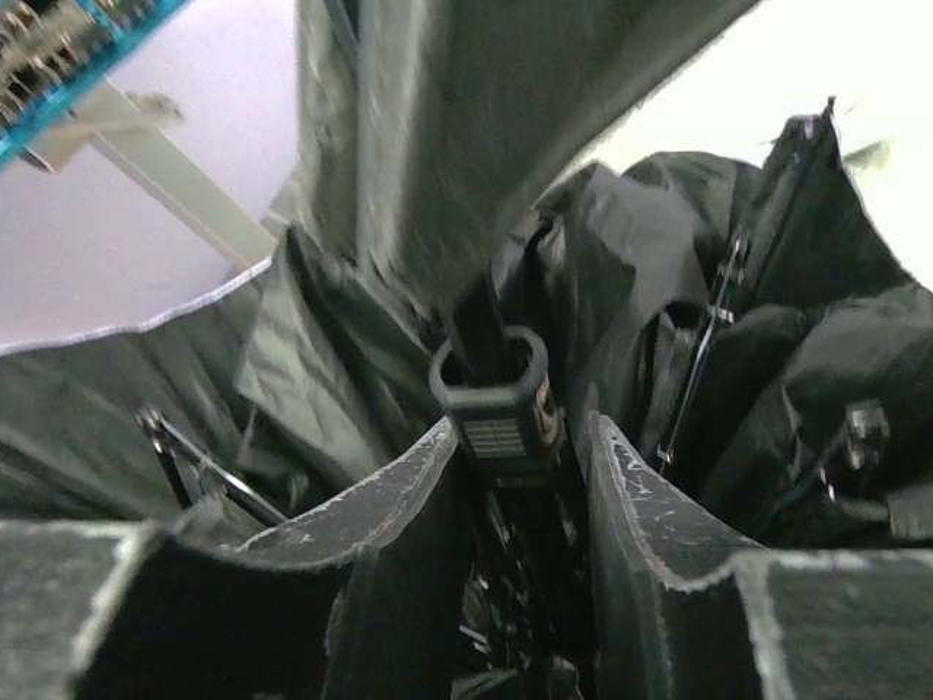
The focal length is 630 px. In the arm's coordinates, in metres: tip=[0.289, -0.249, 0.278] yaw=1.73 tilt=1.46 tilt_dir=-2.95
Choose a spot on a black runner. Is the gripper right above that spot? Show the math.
Black runner: at (494, 416)
Going straight down, the gripper lands at: (534, 427)
Gap right in the image: about 0.009 m (measured parallel to the ground, though from here the point appears left of the landing spot)
Gap up in the image: about -0.022 m
Image right, in the arm's axes = (cos(yaw), sin(yaw)) = (cos(1.73), sin(1.73)) = (-0.159, 0.987)
Image up, in the arm's axes = (-sin(yaw), cos(yaw)) = (-0.987, -0.159)
Move = gap right * image right + gap up * image up = 0.009 * (-0.159, 0.987) + (-0.022) * (-0.987, -0.159) = (0.020, 0.012) m
Goal = tip + move = (0.289, -0.249) + (0.020, 0.012) = (0.309, -0.237) m
Distance to move = sqrt(0.020^2 + 0.012^2) = 0.023 m
Lined up (within 0.02 m)? 0.023 >= 0.02, so no
